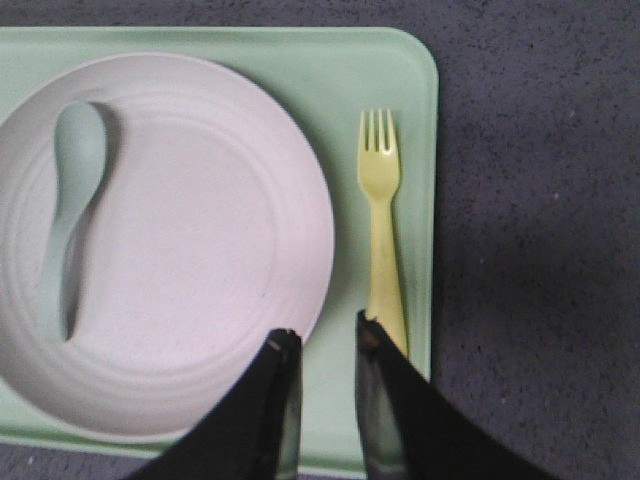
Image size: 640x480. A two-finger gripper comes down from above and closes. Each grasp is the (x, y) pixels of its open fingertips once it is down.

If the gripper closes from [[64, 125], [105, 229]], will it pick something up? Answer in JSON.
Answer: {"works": false, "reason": "slips"}

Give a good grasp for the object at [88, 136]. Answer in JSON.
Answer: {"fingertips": [[48, 219], [99, 221]]}

